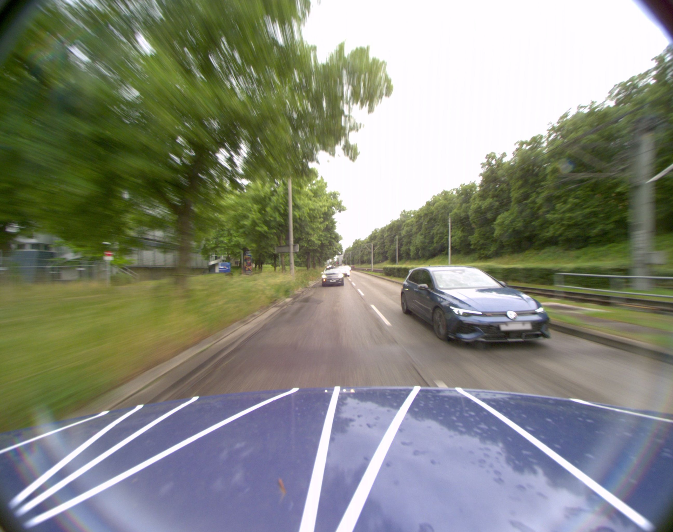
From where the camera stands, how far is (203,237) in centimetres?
710

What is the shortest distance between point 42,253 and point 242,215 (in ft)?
73.8

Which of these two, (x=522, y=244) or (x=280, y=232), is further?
(x=522, y=244)

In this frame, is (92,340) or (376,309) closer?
(92,340)

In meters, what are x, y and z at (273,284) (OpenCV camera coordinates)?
(-2.74, 0.67, 10.06)

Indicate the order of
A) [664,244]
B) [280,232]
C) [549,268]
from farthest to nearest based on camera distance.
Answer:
[664,244] → [280,232] → [549,268]

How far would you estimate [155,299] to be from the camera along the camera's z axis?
5614mm

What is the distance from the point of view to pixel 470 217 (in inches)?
1867

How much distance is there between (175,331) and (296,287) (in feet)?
30.4

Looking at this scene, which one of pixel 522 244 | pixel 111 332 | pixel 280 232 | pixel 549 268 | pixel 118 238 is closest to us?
pixel 111 332

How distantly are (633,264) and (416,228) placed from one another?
60663 mm

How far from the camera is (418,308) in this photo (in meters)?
5.92

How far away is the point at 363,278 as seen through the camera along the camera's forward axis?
2318 centimetres

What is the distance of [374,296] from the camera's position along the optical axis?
1141 centimetres

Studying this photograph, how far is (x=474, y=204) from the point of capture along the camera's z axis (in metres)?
41.3

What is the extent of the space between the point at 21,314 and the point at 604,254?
1487 inches

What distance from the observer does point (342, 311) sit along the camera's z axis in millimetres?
8557

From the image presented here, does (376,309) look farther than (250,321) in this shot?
Yes

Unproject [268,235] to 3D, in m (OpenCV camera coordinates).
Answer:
(-4.45, -2.12, 15.26)

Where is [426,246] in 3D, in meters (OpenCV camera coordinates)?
(23.16, -5.71, 61.67)

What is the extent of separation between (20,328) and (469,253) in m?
53.9

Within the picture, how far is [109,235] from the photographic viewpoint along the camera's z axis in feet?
23.2

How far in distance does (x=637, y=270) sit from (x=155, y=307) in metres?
17.0
